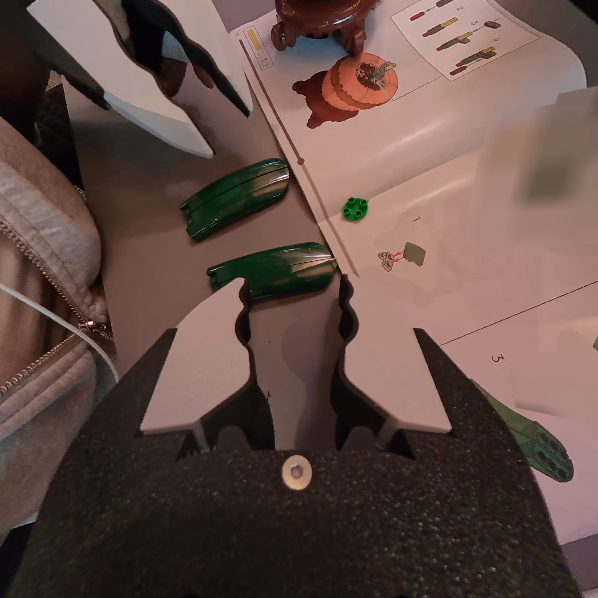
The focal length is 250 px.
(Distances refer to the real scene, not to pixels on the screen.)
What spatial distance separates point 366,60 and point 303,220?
132 mm

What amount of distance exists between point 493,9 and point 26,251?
1.105 ft

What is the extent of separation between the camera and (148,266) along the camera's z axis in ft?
0.608

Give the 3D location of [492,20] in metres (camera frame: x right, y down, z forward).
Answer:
(0.132, -0.189, 0.171)

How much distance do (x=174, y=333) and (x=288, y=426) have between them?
0.092 meters

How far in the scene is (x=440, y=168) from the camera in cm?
15.8

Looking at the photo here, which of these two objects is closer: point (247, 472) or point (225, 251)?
point (247, 472)

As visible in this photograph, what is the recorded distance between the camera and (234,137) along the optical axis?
0.636ft

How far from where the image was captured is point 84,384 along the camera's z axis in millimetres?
165

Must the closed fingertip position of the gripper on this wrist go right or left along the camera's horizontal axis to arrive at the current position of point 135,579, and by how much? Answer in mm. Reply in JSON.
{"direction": "left", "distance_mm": 23}

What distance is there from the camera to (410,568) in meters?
0.039

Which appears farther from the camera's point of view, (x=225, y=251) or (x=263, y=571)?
(x=225, y=251)

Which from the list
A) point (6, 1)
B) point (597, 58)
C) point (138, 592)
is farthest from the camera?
point (597, 58)

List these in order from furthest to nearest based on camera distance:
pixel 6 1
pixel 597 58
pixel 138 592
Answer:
pixel 597 58, pixel 6 1, pixel 138 592

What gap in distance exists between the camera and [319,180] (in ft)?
0.548

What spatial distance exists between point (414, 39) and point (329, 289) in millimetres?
193

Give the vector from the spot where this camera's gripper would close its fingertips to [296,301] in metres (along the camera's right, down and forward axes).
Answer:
(0.000, 0.012, 0.017)

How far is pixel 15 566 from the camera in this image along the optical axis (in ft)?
0.826

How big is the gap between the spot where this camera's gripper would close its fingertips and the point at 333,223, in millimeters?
50

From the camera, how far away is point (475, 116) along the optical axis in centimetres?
15.6

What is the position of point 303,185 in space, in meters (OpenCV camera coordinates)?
(0.003, -0.076, 0.168)

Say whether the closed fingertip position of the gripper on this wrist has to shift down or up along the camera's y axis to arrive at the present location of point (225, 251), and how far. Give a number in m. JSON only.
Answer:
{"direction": "up", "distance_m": 0.023}

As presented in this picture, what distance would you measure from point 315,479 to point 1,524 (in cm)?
21.1

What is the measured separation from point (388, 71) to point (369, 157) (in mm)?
72

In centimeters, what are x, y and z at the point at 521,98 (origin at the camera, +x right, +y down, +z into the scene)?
(13.5, -12.2, 15.2)

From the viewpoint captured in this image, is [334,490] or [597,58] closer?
[334,490]

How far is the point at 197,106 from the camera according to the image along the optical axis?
207 mm
